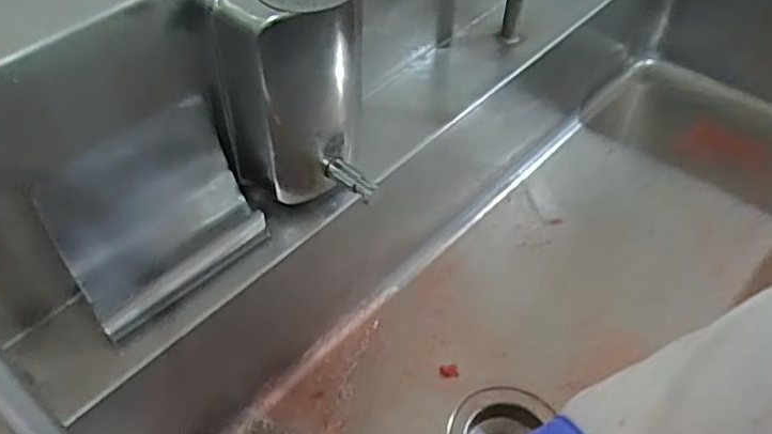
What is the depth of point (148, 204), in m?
0.491
